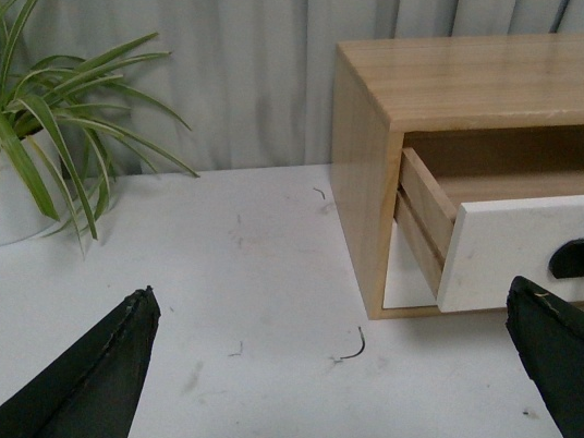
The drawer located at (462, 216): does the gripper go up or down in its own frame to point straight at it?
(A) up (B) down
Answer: B
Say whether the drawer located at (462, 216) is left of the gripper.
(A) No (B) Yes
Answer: A
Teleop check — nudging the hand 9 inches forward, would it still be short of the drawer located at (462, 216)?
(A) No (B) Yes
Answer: A
